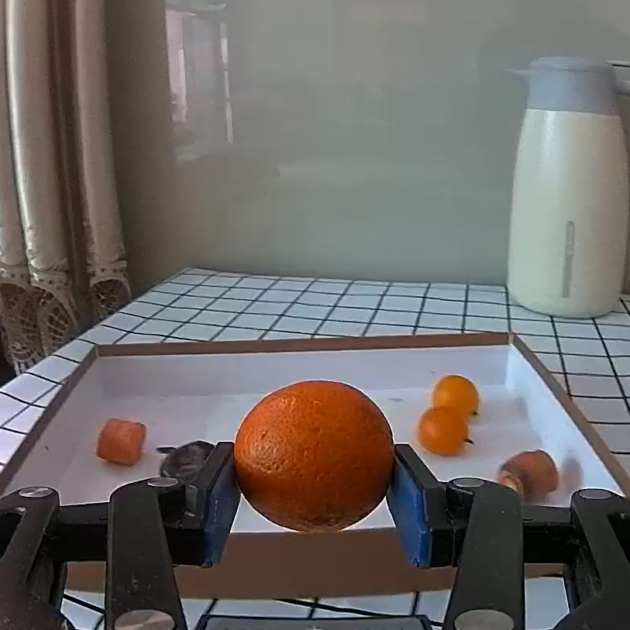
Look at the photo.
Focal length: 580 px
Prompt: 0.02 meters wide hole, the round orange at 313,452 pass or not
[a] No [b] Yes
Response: a

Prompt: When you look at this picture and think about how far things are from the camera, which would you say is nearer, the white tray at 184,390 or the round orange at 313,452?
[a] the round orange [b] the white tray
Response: a

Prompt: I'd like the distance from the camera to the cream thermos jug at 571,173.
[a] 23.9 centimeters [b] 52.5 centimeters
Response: b

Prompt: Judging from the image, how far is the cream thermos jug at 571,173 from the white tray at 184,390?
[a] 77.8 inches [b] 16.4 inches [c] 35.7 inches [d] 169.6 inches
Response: b

